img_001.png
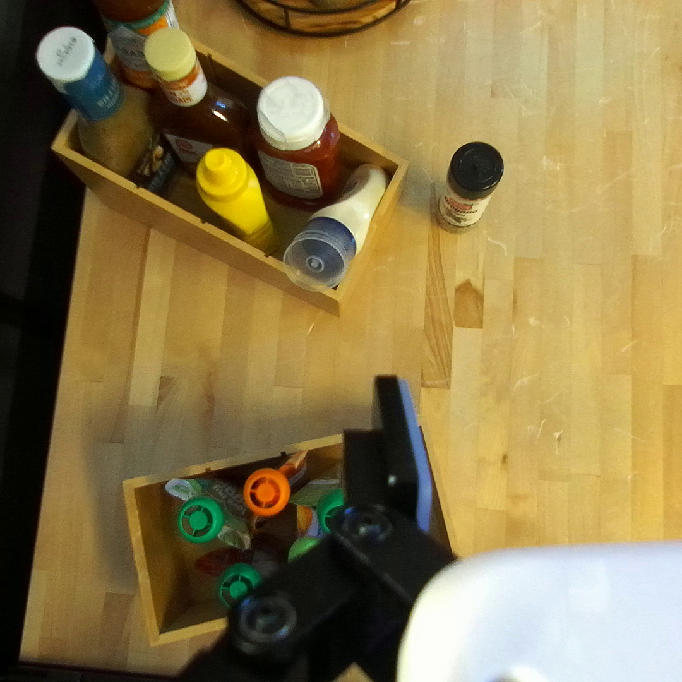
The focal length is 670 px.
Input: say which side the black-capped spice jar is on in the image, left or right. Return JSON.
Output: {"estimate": "right"}
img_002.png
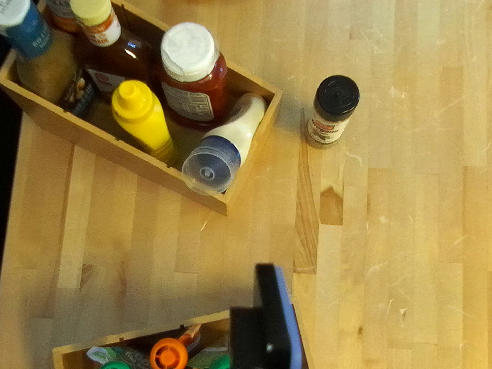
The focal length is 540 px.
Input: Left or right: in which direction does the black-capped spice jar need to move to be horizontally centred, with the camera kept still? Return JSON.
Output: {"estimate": "left"}
